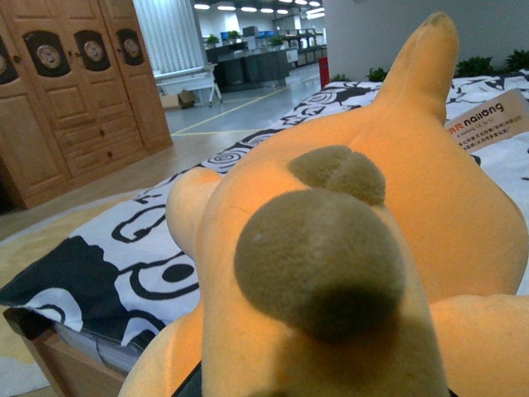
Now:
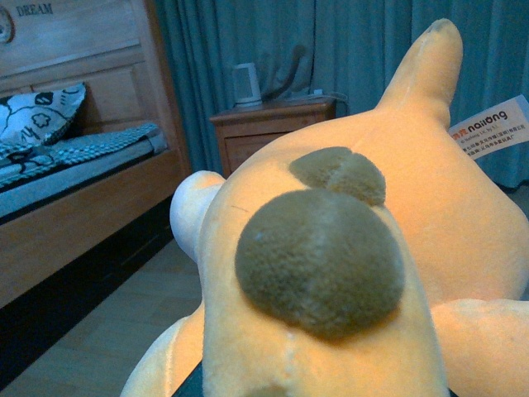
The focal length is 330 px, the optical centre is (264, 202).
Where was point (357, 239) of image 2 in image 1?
on the gripper
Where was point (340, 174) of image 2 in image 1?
moved
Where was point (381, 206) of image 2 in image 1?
on the gripper
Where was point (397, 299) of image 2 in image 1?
on the gripper
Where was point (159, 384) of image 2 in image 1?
on the gripper
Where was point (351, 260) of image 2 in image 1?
on the gripper
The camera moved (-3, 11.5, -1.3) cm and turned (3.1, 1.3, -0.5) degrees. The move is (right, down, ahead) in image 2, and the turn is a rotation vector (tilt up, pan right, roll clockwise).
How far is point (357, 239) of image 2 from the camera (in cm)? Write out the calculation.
Match in image 1: it moves with the camera, so can't triangulate
Depth ≈ 6.6 cm
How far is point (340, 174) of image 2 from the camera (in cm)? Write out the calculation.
Match in image 1: it moved, so can't triangulate
Depth ≈ 7.4 cm
